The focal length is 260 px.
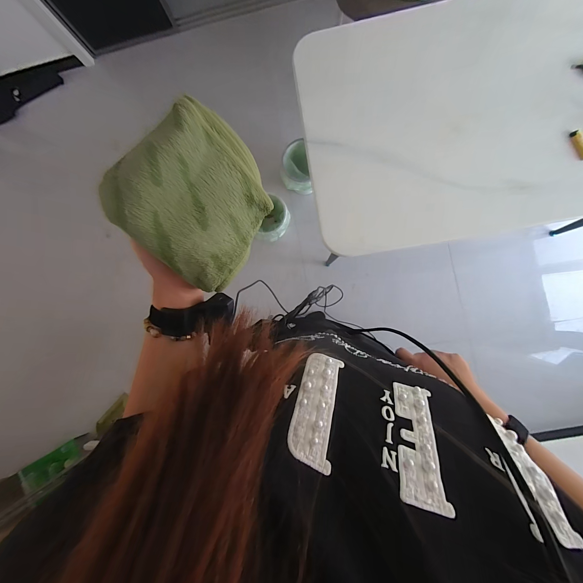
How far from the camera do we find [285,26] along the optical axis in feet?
5.36

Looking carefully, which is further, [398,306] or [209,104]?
[209,104]

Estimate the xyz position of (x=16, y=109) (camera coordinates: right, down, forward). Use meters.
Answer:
(-1.704, -1.126, 1.611)

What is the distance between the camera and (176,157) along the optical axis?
277 mm

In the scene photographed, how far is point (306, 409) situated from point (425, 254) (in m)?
1.51

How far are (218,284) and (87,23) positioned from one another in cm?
219.6

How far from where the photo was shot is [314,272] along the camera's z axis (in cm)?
158.1

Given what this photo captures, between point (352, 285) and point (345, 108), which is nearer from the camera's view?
point (345, 108)

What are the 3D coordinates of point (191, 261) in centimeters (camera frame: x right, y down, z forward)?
(-11.1, -3.3, 28.8)

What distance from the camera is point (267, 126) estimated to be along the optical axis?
80.25 inches

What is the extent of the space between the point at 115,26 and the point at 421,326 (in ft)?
8.16

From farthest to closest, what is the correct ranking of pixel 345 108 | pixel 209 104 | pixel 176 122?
pixel 209 104, pixel 345 108, pixel 176 122

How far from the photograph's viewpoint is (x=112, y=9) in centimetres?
146.4

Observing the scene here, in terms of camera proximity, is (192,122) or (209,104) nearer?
(192,122)

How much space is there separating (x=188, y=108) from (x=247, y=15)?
78.35 inches

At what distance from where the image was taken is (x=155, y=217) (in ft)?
0.91

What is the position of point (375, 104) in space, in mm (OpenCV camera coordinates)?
(287, -635, 885)

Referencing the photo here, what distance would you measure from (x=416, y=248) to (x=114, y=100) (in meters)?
2.25

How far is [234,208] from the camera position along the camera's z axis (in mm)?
310

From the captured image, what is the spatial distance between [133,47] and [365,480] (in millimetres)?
2423

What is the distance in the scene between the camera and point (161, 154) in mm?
270

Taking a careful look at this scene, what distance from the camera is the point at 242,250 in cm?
32.1

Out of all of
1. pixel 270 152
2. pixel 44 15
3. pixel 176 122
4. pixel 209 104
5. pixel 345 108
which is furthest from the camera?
pixel 270 152
